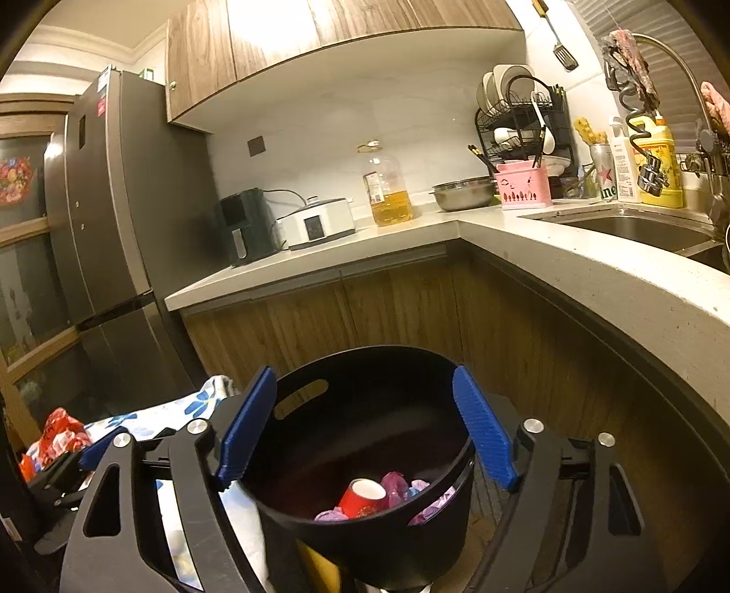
the black bin at (369, 529) further than 200 mm from cam
(Y/N)
N

distance from camera to the red cup at (360, 497) in mm? No need to be exact. Number only.
304

which is nearer, point (435, 236) or point (299, 408)
point (299, 408)

Depth reading at point (260, 345) in mm? No need to be exact. Number only.
871

how far is it the red cup at (360, 497) to the black bin at (369, 529)
Use mm. No need to be exact. Number only.
212

Estimate the distance between the camera and point (476, 345). Use mm. No need to be exact. Number only.
777

What's the depth to point (199, 233) in mm? No need to be exact. Number only.
1090

